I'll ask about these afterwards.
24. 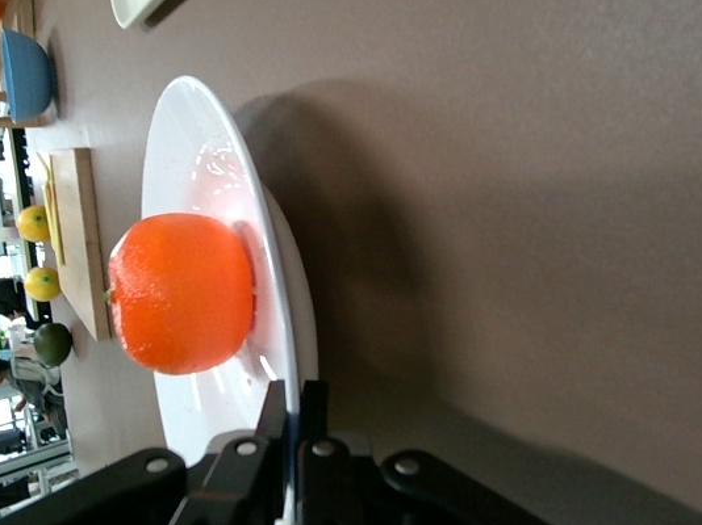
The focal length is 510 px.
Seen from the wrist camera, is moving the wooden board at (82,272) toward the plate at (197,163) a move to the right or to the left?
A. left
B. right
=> B. right
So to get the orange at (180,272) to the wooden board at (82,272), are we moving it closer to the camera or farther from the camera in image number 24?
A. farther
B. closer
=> A. farther
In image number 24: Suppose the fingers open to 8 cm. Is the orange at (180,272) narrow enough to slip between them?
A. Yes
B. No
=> A. Yes
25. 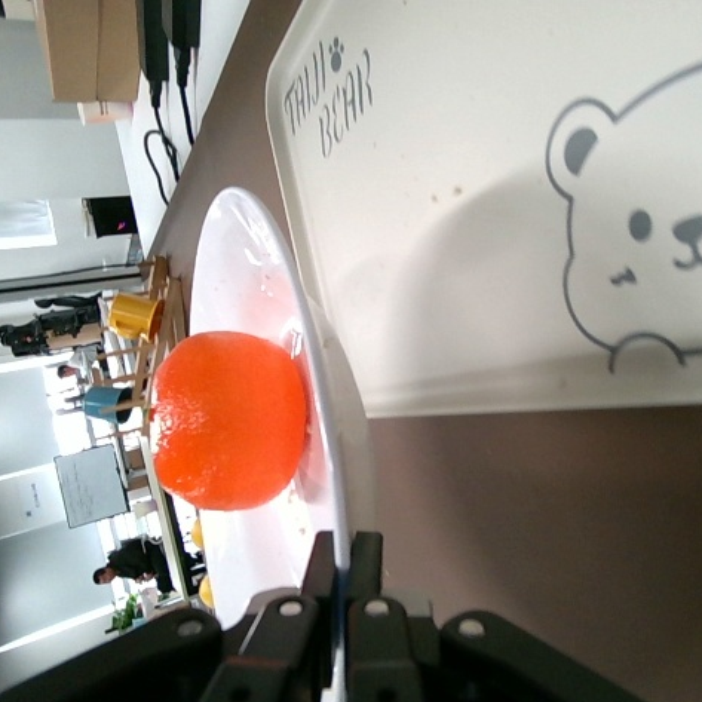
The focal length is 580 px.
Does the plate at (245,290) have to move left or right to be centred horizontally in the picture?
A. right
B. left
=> A. right
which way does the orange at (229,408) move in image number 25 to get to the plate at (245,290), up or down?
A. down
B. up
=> B. up
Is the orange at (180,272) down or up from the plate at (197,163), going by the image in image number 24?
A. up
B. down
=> B. down
